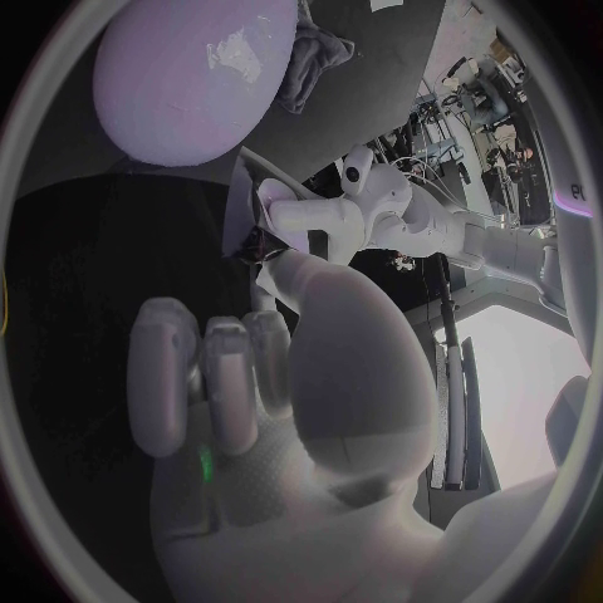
what is the distance from camera to pixel 177,285 minus the distance to pixel 204,138
A) 45 centimeters B) 28 centimeters C) 71 centimeters
A

Which lies at a shorter distance from the camera: pixel 202,167 or pixel 446,327?
A) pixel 446,327 B) pixel 202,167
B

Checking: how far is pixel 220,299 from my camera right now?
A) 72 centimeters B) 138 centimeters
A

